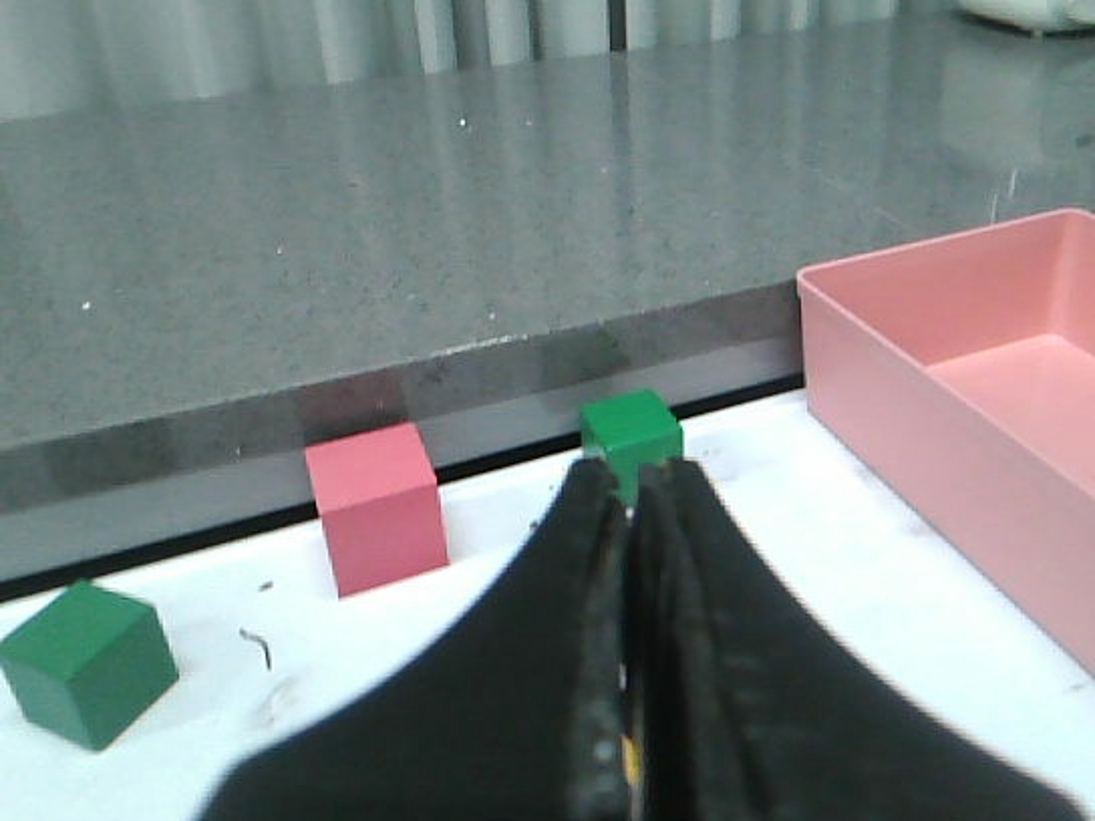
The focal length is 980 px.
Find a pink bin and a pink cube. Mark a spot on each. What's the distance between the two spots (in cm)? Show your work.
Pink bin: at (1067, 389), depth: about 68.1 cm
Pink cube: at (373, 479), depth: about 51.8 cm
Difference across the image: about 43.3 cm
Depth difference = 68.1 - 51.8 = 16.3 cm
Distance = sqrt(difference across the image^2 + depth difference^2) = sqrt(43.3^2 + 16.3^2) = 46.3 cm
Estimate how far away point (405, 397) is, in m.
0.570
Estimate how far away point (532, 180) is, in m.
0.810
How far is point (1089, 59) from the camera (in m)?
1.109
